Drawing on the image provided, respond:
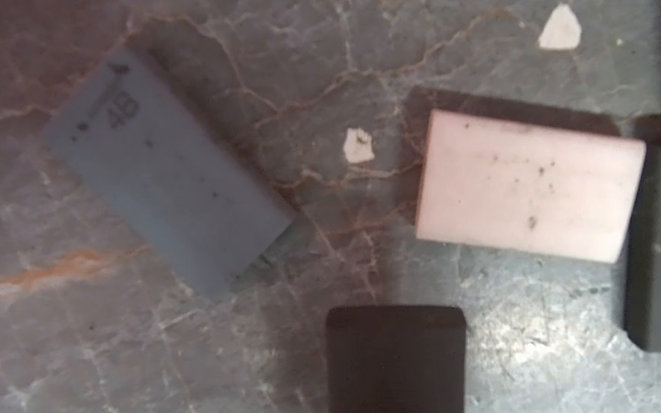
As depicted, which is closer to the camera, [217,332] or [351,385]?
[351,385]

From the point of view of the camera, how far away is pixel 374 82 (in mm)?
99

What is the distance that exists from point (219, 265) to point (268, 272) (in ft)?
0.043

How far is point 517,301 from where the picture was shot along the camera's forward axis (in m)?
0.104

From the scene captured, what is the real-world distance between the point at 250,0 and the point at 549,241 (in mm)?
77

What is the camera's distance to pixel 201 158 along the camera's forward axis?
0.096 metres

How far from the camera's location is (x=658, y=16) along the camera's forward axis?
0.296ft

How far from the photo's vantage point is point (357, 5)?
97 millimetres

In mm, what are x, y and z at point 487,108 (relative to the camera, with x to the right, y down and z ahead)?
(35, -20, 97)

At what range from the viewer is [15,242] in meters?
0.114

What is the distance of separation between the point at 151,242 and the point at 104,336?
0.032m

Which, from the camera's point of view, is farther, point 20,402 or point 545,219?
point 20,402

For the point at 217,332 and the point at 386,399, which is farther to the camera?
the point at 217,332

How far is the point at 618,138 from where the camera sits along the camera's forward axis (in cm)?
8.7

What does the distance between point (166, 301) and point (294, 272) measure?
0.031m

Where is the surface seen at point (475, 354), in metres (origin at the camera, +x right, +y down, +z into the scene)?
(0.036, 0.034, 0.107)

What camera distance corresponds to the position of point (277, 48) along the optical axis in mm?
100
